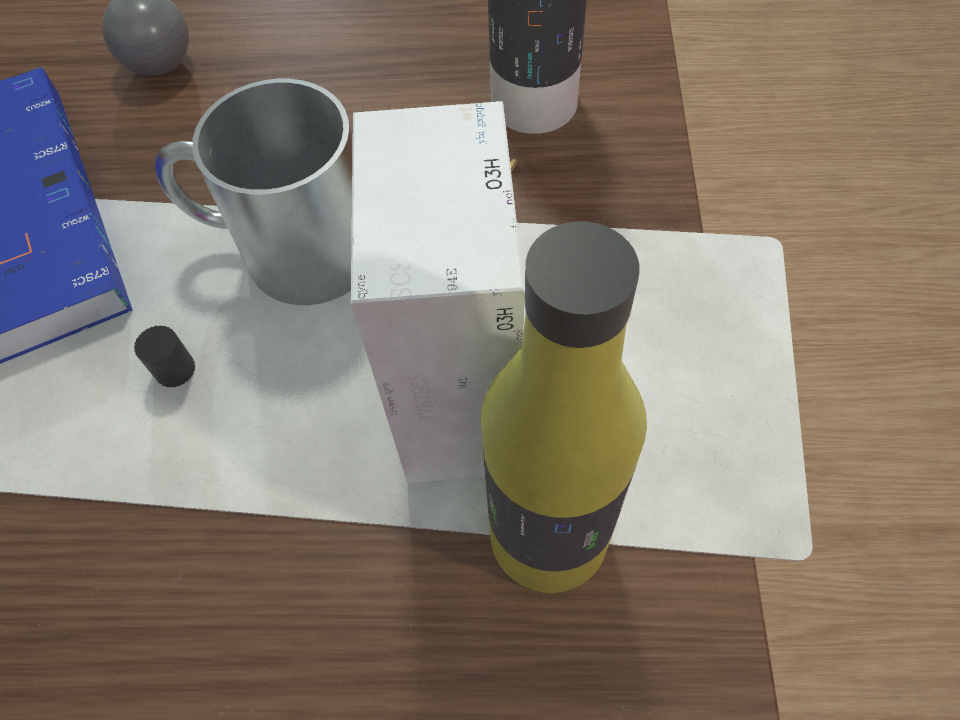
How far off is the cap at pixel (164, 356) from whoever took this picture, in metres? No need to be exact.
0.44
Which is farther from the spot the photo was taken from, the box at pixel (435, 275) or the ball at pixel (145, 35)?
ball
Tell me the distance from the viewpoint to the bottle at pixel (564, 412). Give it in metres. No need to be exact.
0.26
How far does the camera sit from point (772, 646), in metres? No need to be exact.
1.01
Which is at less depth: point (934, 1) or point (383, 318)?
point (383, 318)
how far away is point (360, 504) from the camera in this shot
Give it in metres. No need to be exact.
0.43
